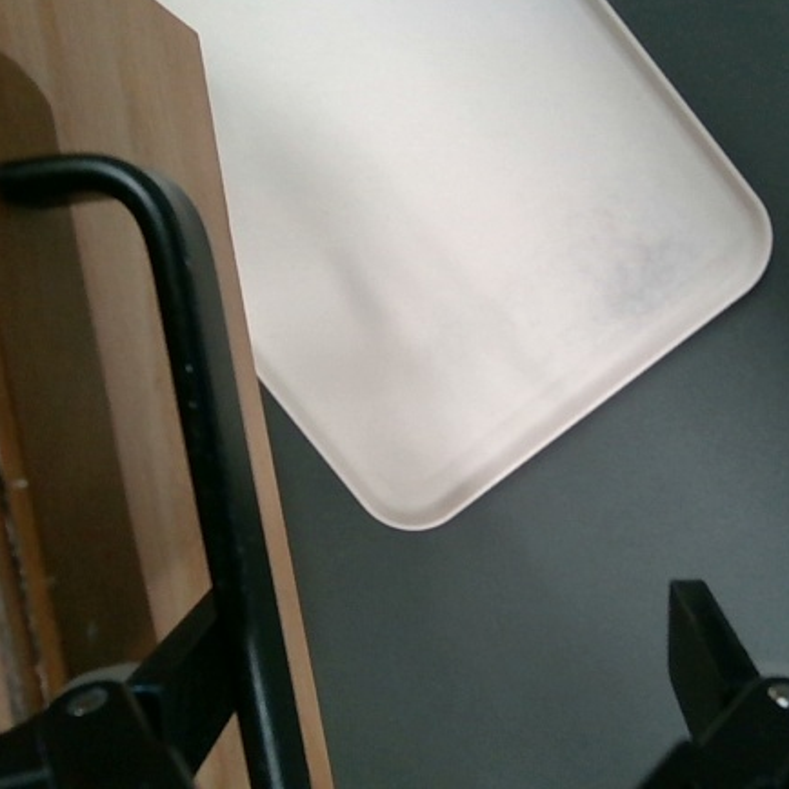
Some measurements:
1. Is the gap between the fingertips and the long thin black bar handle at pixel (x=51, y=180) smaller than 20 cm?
Yes.
